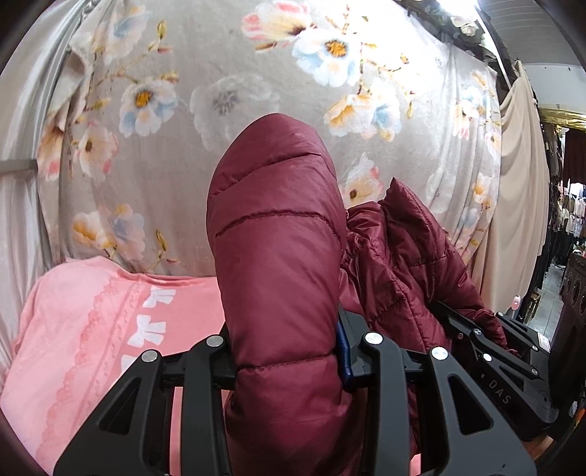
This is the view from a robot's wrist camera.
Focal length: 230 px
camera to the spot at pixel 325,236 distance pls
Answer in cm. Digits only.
10.3

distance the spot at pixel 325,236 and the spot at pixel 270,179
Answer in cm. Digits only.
3.9

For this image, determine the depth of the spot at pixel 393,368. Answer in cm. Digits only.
6.2

